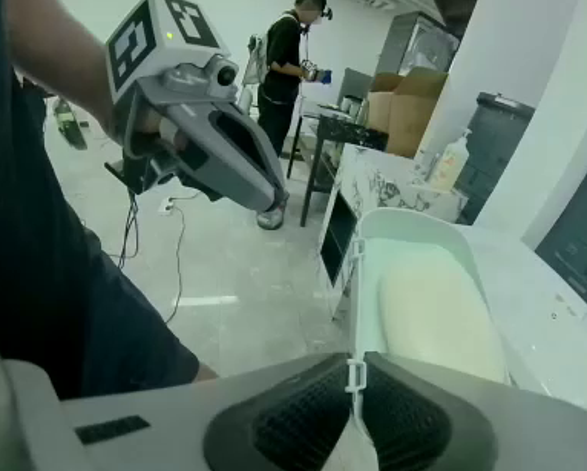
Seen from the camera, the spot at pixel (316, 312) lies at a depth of 120.8cm.
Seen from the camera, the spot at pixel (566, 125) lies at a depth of 36.6cm.
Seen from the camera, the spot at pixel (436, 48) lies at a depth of 156.9cm.
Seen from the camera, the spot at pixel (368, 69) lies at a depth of 308.7cm.
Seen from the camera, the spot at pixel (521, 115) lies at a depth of 71.4cm.
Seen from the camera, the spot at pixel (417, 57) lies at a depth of 164.4cm.
